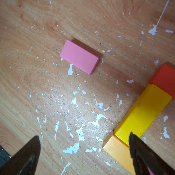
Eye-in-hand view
What's the depth to the pink block at (79, 56)? [millimetres] Reply in plain English.
Answer:
Measured from the camera, the pink block at (79, 56) is 160 millimetres away.
Length of the pink block at (79, 56) (longest side)? [millimetres] Reply in plain English.
Answer:
The maximum extent of the pink block at (79, 56) is roughly 61 millimetres.
